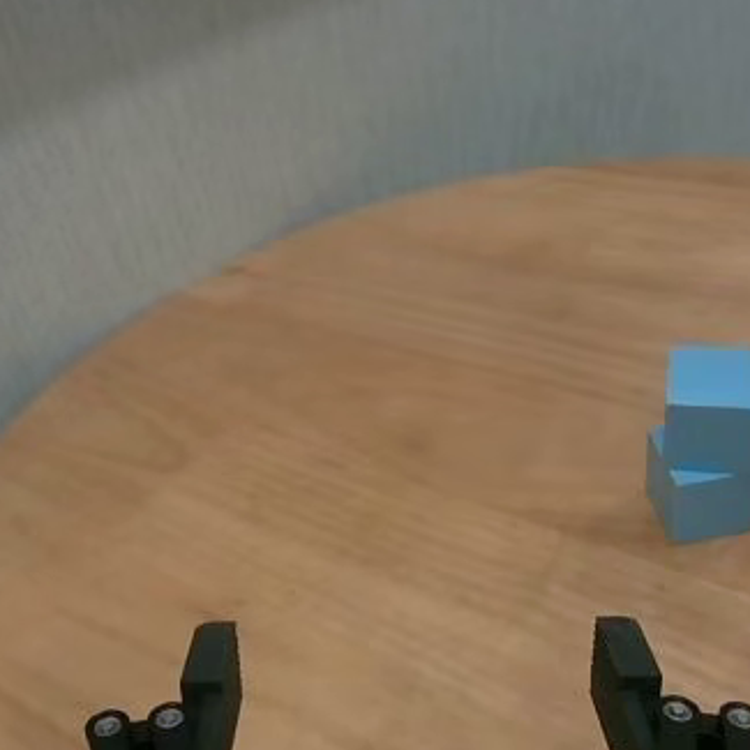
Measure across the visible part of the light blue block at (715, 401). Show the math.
Physical span ≈ 4.1 cm
Edge pixels: (715, 349), (715, 471)
Apparent span = 471 − 349 = 122 px
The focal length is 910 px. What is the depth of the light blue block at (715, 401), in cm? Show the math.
Depth = focal length × physical span / apparent span = 910 × 4.1 / 122 = 30.6 cm
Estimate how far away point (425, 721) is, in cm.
28.4
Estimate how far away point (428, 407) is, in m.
0.403
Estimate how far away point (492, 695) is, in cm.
28.7
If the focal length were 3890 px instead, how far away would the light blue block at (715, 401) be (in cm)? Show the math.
Depth = focal length × physical span / apparent span = 3890 × 4.1 / 122 = 130.7 cm
